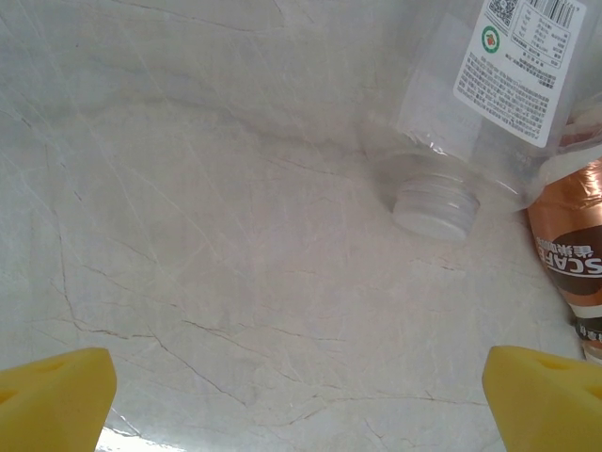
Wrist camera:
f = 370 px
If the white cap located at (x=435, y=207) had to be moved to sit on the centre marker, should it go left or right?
left
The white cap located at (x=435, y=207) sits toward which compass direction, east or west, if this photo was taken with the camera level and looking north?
east
